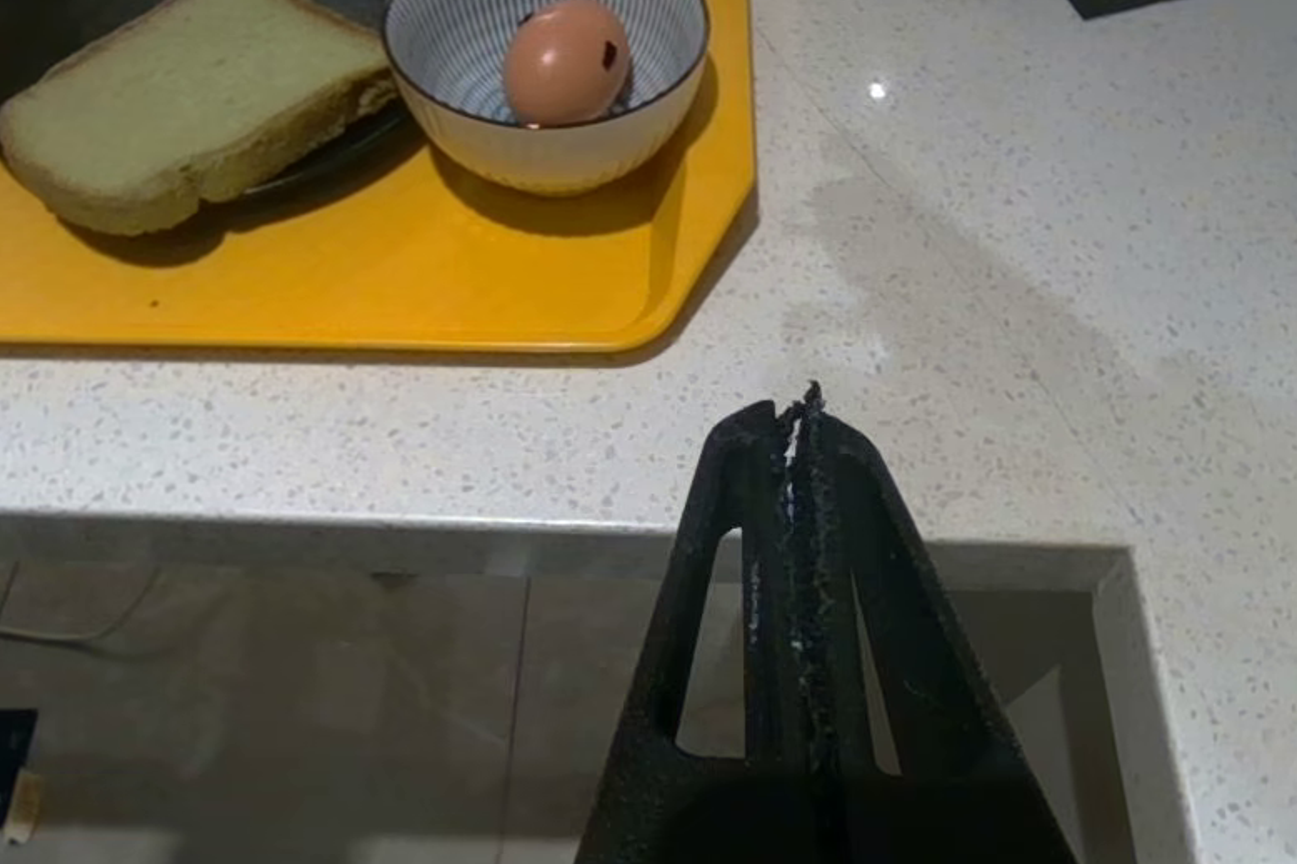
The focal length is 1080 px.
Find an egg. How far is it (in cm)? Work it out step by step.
Pixel: (569, 54)
Edges: (505, 70), (629, 54)
Size in pixels = sqrt((629 - 505)**2 + (70 - 54)**2) = 125 px
Real size ~ 4.6 cm
Depth = focal length * real size / size in pixels = 1080 * 4.6 / 125 = 39.7 cm
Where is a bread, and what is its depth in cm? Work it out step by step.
Pixel: (235, 79)
Edges: (38, 195), (335, 16)
Size in pixels = sqrt((335 - 38)**2 + (195 - 16)**2) = 347 px
Real size ~ 12.9 cm
Depth = focal length * real size / size in pixels = 1080 * 12.9 / 347 = 40.1 cm
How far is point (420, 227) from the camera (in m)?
0.400
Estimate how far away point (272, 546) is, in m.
0.356
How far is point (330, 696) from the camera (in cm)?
121.4
